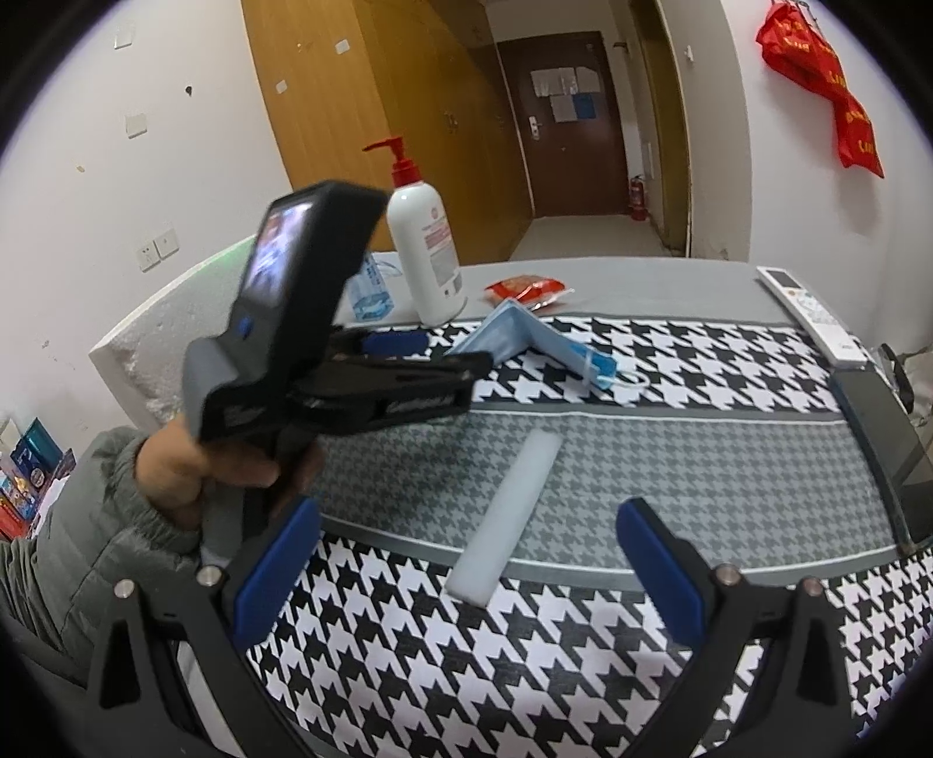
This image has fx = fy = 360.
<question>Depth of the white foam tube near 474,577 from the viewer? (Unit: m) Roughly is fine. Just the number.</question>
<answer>0.15</answer>
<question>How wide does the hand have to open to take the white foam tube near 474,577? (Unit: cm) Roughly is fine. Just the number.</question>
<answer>2</answer>
